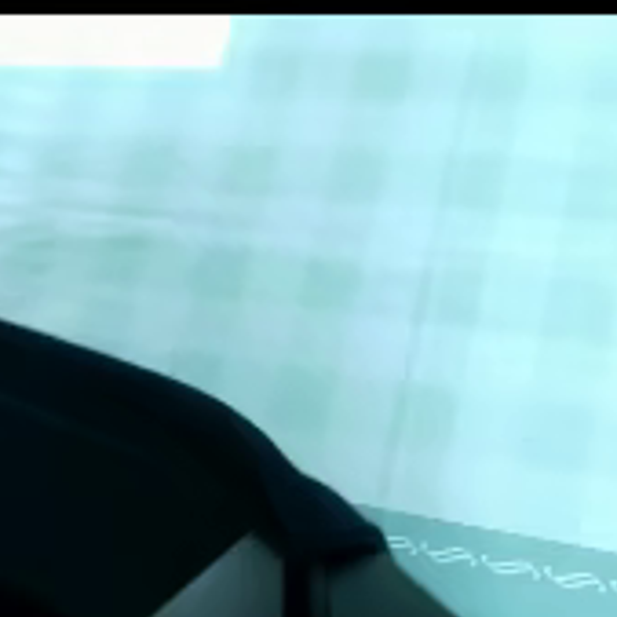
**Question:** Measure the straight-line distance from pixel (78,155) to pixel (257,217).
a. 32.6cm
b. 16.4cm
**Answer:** b.

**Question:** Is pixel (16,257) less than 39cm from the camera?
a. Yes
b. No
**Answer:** b.

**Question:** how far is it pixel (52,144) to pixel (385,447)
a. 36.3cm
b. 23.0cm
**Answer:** a.

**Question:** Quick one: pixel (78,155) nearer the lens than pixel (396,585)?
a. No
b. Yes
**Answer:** a.

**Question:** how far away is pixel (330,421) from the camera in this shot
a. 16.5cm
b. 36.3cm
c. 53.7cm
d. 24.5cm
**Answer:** c.

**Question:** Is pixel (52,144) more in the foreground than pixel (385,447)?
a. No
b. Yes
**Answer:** a.

